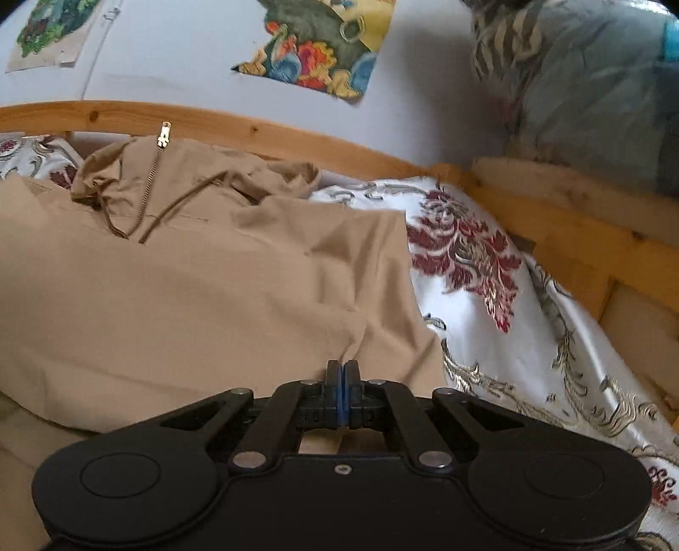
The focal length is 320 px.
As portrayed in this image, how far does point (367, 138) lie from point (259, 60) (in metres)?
0.249

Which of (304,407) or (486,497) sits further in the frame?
(304,407)

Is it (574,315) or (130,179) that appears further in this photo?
(130,179)

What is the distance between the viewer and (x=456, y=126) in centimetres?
54.5

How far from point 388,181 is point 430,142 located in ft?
0.731

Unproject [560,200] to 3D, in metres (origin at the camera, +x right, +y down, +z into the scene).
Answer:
(0.287, -0.122, 0.335)

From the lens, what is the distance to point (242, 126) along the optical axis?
411 millimetres

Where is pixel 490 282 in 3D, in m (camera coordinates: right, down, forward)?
(0.141, -0.010, 0.283)

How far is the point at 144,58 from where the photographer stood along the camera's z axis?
366mm

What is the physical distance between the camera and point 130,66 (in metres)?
0.363

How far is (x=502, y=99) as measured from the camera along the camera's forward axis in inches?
15.00

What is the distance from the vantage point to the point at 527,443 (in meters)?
0.056

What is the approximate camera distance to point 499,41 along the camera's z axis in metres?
0.306

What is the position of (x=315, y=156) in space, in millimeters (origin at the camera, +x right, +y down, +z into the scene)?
(-43, -209, 453)

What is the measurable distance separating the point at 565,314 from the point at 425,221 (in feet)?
0.579

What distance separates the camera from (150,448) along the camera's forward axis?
0.172 feet

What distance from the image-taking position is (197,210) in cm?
29.2

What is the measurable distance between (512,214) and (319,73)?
0.400 meters

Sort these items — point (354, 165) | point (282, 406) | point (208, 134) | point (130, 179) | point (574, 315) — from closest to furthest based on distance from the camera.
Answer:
point (282, 406), point (574, 315), point (130, 179), point (208, 134), point (354, 165)

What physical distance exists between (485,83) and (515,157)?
0.142m

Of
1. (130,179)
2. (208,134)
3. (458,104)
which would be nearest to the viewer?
(130,179)

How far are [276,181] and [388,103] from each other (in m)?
0.316

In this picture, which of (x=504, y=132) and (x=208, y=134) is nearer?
(x=208, y=134)
